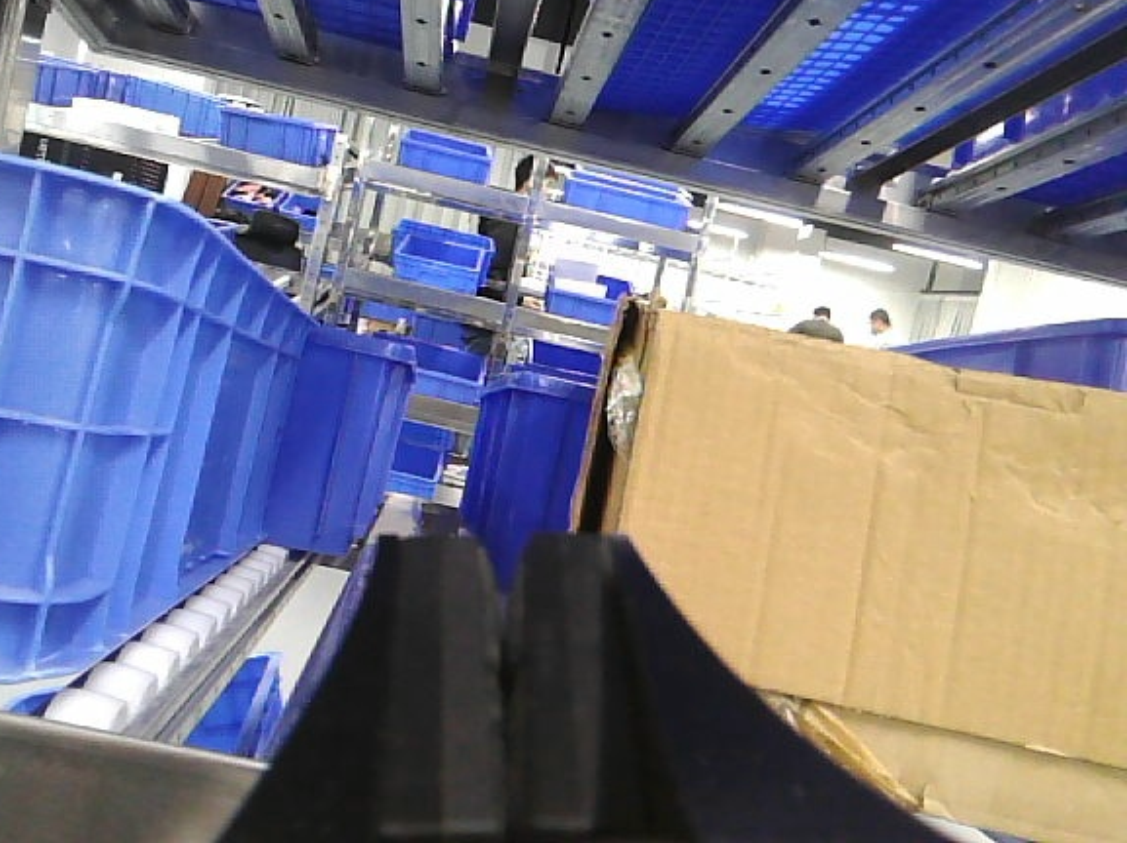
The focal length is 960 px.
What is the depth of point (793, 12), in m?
0.793
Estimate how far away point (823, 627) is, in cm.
42.5
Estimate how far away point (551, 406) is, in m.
0.781
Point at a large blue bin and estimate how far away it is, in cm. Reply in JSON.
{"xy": [86, 360], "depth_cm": 31.2}
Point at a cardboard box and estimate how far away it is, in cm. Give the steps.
Pixel: (889, 531)
Endpoints: (840, 709), (904, 358)
Size in the image = √((904 - 840)² + (709 - 358)²) = 357 px
True size ≈ 15.7 cm
Distance = focal length · true size / size in the image = 960 · 15.7 / 357 = 42.2 cm
